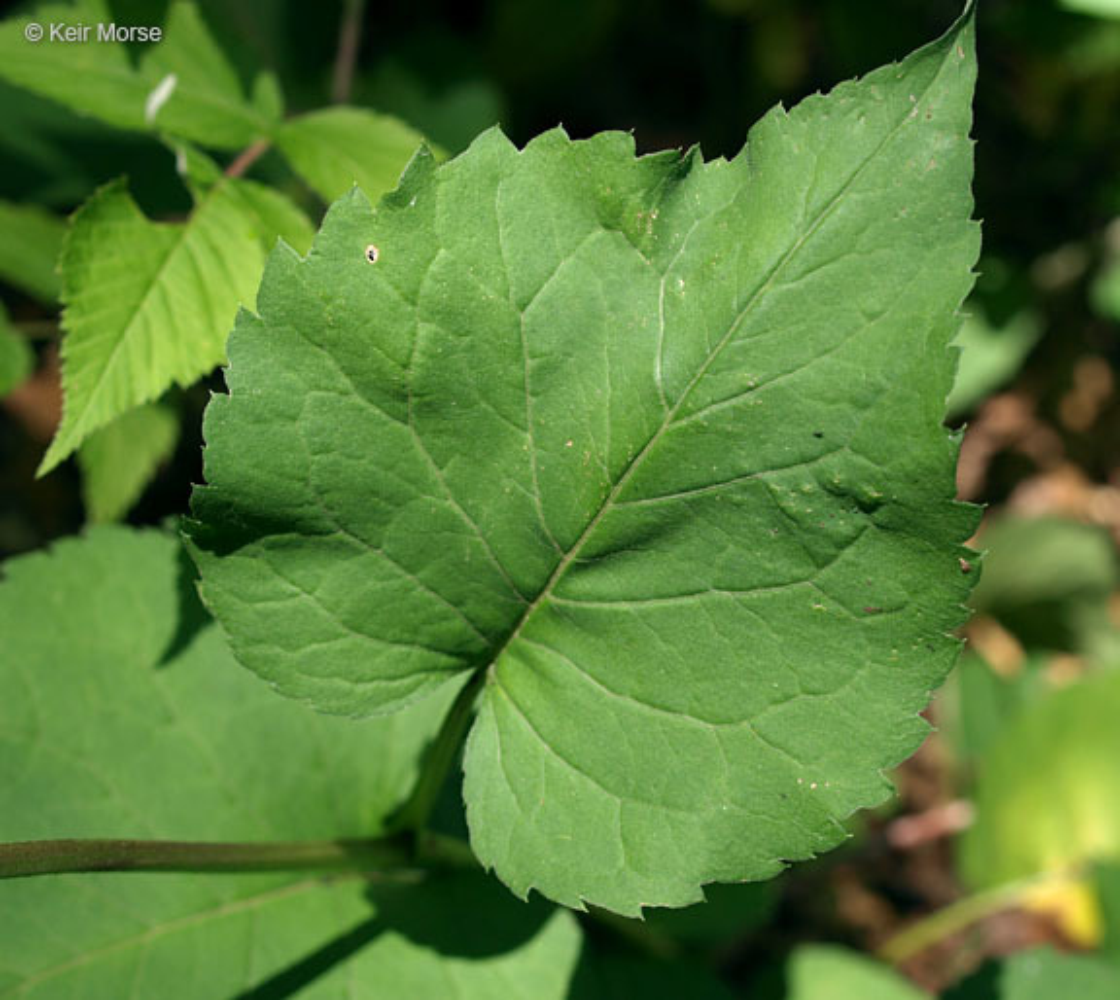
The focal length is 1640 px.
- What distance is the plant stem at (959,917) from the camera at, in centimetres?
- 33.5 cm
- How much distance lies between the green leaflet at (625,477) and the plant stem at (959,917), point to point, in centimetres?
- 18.5 cm
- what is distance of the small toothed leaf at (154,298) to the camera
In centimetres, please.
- 21.1 cm
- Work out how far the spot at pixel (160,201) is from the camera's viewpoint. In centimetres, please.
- 26.7 cm
